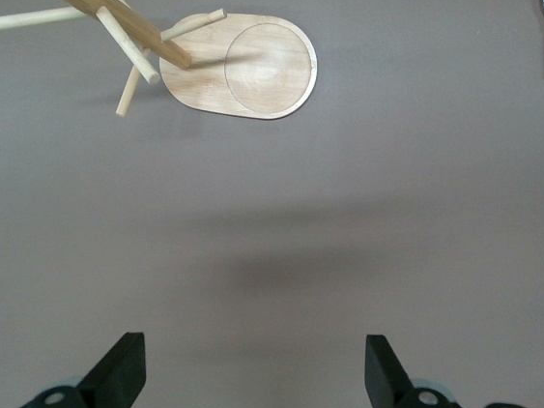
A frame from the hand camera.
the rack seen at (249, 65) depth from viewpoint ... 51 cm
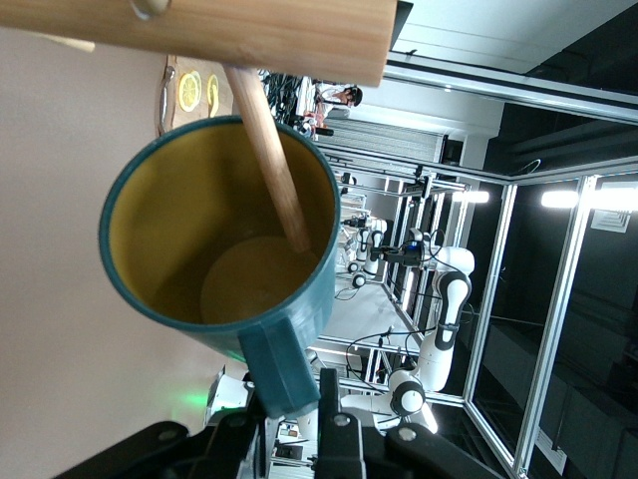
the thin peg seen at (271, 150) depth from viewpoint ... 13 cm
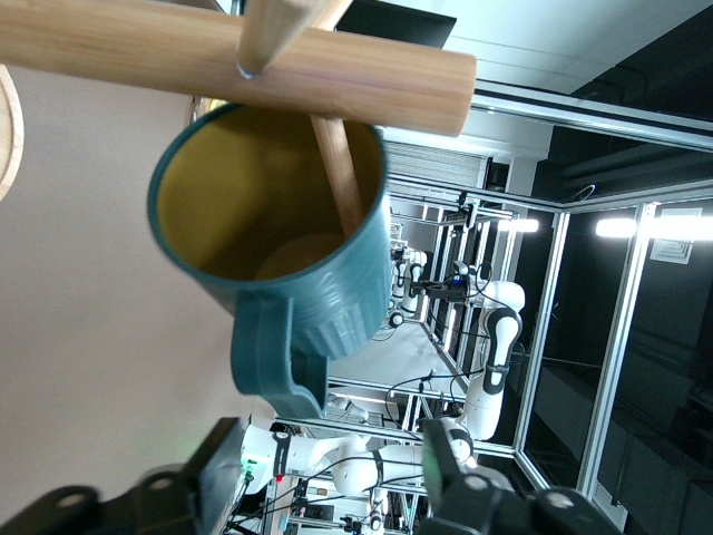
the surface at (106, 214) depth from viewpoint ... 45 cm
